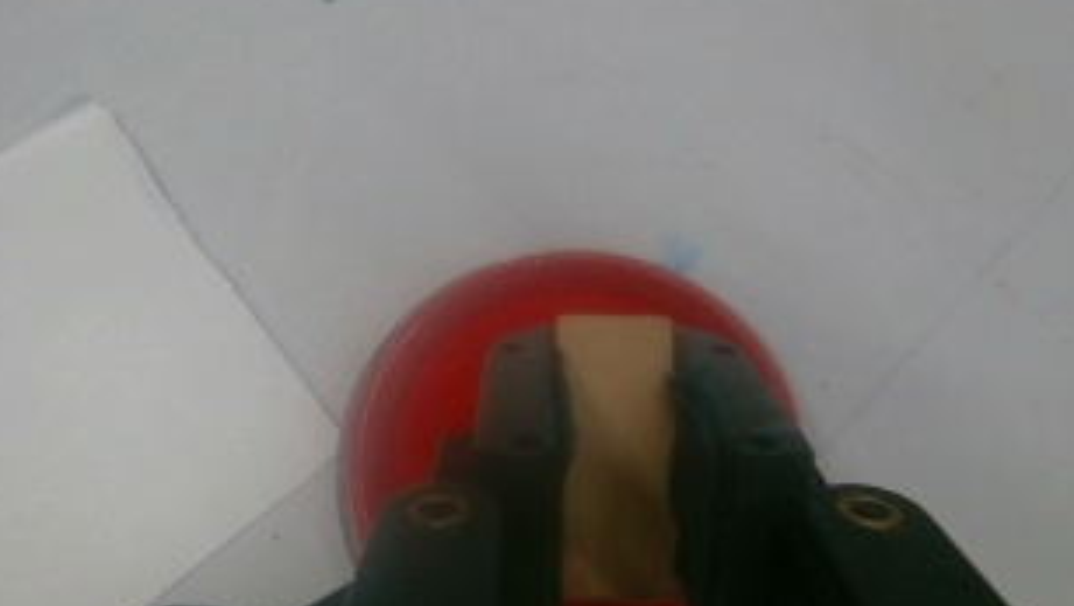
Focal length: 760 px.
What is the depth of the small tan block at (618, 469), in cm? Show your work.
True size ≈ 3.7 cm
Endpoints: (613, 318), (624, 605)
Size in pixels = √((624 - 613)² + (605 - 318)²) = 287 px
Depth = focal length × true size / size in pixels = 760 × 3.7 / 287 = 9.8 cm
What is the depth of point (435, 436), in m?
0.129
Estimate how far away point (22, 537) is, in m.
0.134
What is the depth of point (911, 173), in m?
0.168
